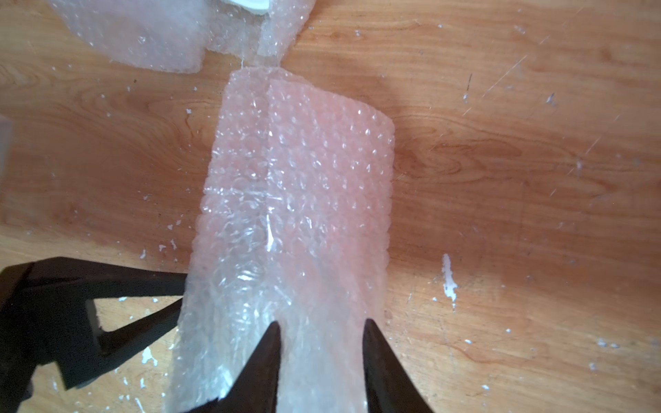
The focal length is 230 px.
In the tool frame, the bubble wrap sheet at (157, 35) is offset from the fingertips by 113 millimeters to the left, 112 millimeters up and 121 millimeters forward.
